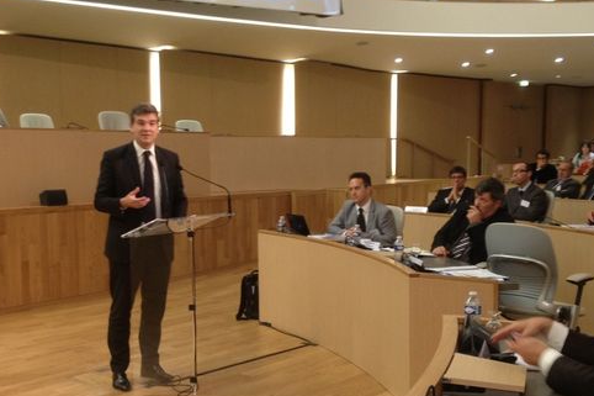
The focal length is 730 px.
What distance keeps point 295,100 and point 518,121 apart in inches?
302

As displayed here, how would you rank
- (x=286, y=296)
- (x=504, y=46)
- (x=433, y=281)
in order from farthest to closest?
(x=504, y=46)
(x=286, y=296)
(x=433, y=281)

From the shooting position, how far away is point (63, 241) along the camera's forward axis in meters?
6.89

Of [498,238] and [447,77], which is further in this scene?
[447,77]

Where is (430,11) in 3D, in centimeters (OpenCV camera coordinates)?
(205, -285, 1126)

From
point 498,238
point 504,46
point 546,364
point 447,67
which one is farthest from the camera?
point 447,67

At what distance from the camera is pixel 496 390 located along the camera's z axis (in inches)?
85.3

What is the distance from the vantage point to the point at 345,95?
49.6 feet

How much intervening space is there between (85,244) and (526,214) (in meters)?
4.27

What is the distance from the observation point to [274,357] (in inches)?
200

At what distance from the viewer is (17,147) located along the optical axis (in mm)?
6852

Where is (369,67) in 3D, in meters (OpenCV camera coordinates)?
(1.50, -2.71, 15.22)

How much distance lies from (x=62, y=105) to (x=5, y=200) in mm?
4743

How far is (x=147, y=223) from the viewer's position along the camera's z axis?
3962mm

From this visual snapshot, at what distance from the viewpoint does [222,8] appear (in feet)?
31.2

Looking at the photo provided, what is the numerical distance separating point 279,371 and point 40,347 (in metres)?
1.90

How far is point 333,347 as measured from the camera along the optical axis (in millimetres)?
5156

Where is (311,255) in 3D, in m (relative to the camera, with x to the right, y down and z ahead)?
(0.10, 0.42, 5.32)

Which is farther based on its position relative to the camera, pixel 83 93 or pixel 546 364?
pixel 83 93

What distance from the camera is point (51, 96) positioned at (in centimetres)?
1109

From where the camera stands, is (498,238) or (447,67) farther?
(447,67)

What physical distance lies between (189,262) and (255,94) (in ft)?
20.2

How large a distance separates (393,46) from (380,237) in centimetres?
740
